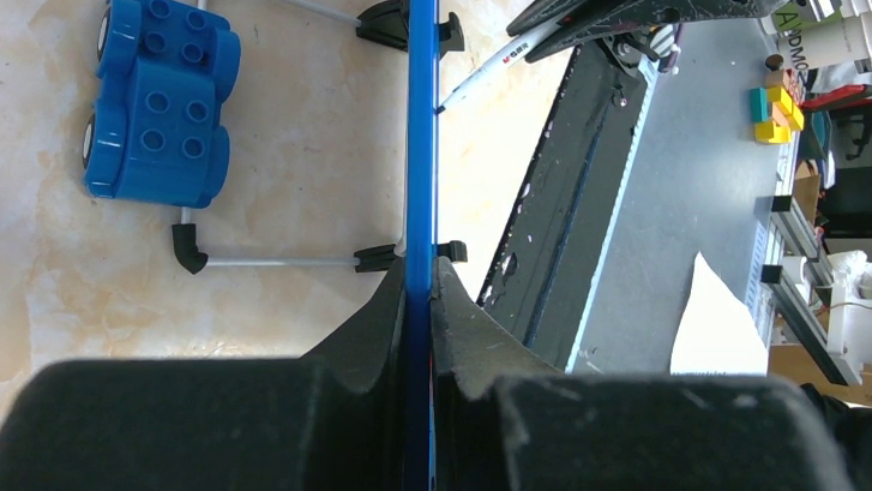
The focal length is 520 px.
[request] Compute the real length of the blue studded block @ (170, 52). Roughly is fine.
[reply] Looks like 9 cm.
[request] camera to the blue studded block @ (170, 52) distance pls
Roughly is fine.
[reply] Depth: 23 cm.
